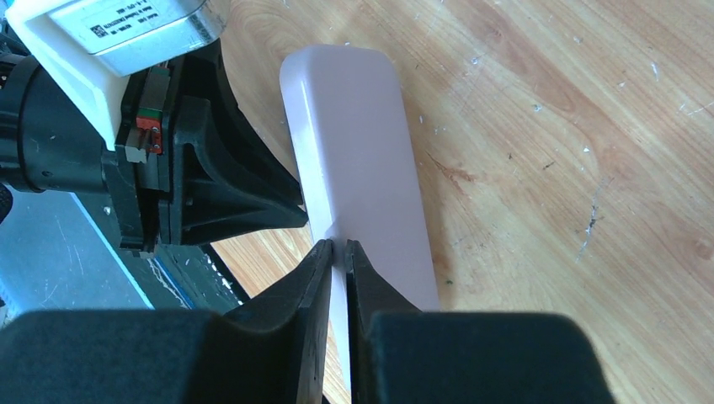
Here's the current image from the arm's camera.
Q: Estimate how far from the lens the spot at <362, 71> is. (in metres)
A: Close to 0.17 m.
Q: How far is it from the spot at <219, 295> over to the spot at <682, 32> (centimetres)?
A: roughly 35 cm
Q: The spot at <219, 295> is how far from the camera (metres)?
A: Approximately 0.33 m.
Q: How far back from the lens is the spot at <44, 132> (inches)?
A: It's about 6 in away.
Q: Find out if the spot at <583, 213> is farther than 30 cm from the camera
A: no
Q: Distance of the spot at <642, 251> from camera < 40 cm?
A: yes
